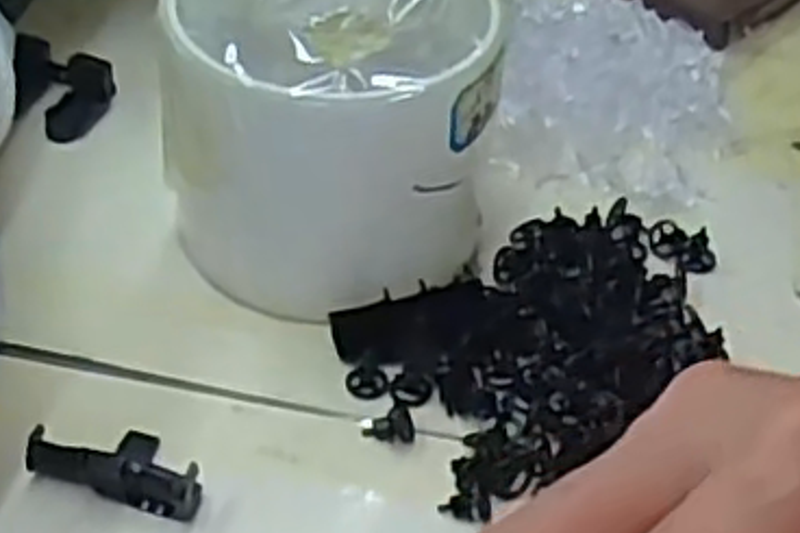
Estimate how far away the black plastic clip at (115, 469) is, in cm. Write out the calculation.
Endpoints: (29, 435), (203, 492)
True size ≈ 4.4 cm
Size in pixels = √((203 − 29)² + (492 − 435)²) = 183 px
Focal length ≈ 1230 px
Distance from the camera = focal length × true size / size in pixels = 1230 × 4.4 / 183 = 29.6 cm
